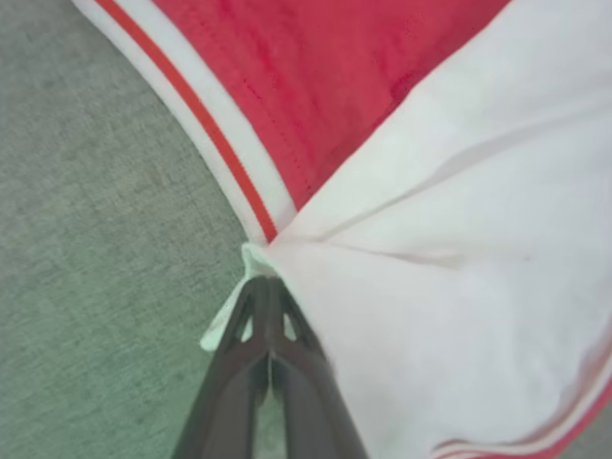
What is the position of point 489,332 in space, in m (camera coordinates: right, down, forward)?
(0.061, 0.034, 0.136)

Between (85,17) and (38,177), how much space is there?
5.1cm

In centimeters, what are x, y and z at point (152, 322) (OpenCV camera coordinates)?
(-4.6, 2.8, 11.5)

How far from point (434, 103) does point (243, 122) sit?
6.0cm

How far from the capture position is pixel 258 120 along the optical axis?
115mm

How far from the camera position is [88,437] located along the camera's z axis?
0.374ft

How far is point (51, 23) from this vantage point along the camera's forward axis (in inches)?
4.44

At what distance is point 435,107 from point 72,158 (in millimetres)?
113

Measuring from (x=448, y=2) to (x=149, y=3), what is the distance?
93 millimetres

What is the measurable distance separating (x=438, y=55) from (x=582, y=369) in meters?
0.121

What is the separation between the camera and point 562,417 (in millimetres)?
144

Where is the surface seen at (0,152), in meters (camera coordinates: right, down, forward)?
(-0.093, -0.023, 0.111)

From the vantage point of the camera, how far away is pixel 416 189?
12.5cm

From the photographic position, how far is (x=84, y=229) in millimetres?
113

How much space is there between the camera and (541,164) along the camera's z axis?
0.134 meters

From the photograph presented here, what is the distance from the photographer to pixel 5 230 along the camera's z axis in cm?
11.1

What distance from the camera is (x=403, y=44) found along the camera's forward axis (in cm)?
12.4

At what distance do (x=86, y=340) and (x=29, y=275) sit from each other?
0.026m
